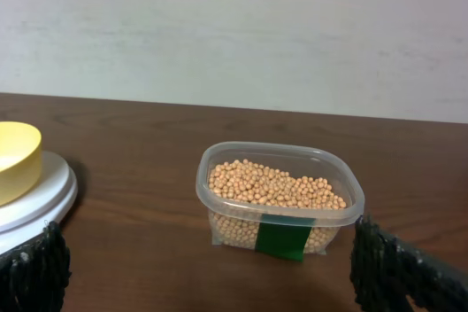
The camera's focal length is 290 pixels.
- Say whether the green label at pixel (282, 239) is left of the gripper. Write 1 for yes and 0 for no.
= 0
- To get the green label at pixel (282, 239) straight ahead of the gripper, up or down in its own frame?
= down
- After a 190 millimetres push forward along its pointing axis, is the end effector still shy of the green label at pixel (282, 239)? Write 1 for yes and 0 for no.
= 0
